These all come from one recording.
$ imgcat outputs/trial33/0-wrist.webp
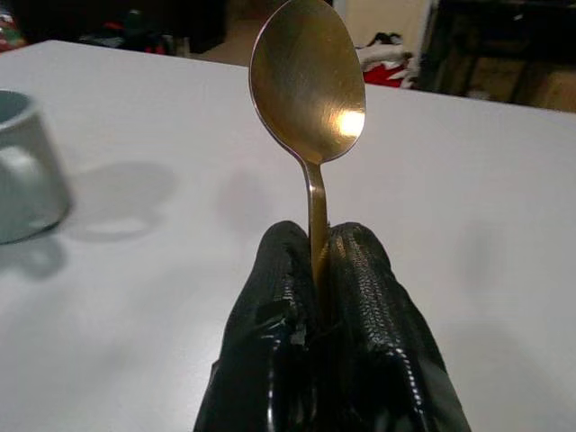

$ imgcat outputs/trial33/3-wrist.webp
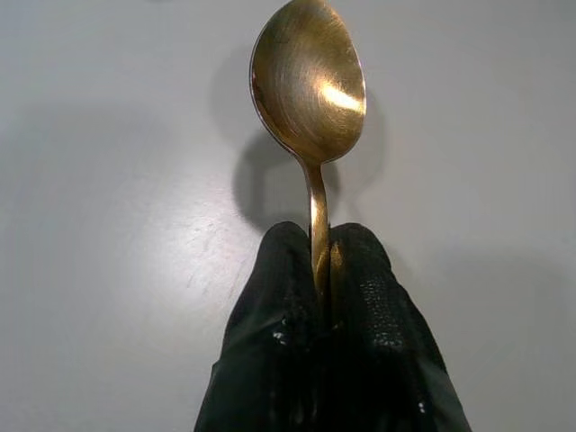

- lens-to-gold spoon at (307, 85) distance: 0.118 m
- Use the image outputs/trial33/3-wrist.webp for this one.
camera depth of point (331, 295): 0.075 m
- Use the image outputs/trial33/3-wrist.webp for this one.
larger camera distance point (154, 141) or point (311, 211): point (154, 141)
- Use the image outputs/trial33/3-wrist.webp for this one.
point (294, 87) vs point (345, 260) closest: point (345, 260)
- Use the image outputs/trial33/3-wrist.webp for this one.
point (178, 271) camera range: 0.127 m
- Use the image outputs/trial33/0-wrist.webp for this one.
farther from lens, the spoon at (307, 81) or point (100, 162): point (100, 162)
